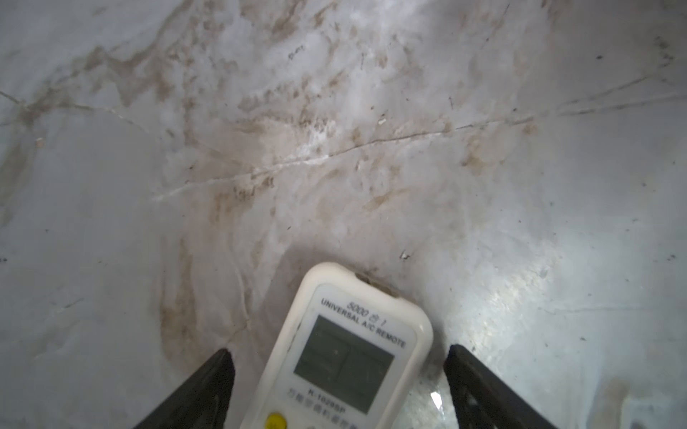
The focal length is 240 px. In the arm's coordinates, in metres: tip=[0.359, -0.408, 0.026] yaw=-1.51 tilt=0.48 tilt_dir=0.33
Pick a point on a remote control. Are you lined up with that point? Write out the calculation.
Remote control: at (345, 356)
Going straight down, the gripper lands at: (336, 365)
Gap right in the picture ≈ 0.004 m
Gap up in the picture ≈ 0.007 m
Picture right, in the arm's axes = (cos(yaw), sin(yaw)) = (cos(-1.51), sin(-1.51)) = (0.061, -0.998)
Picture up, in the arm's axes = (-sin(yaw), cos(yaw)) = (0.998, 0.061)
Move = gap right * picture right + gap up * picture up = 0.004 * (0.061, -0.998) + 0.007 * (0.998, 0.061) = (0.007, -0.004) m
Goal = tip + move = (0.359, -0.408) + (0.007, -0.004) = (0.366, -0.412) m
Length of the move = sqrt(0.007^2 + (-0.004)^2) = 0.008 m
Lined up (within 0.02 m)? 0.008 < 0.02, so yes
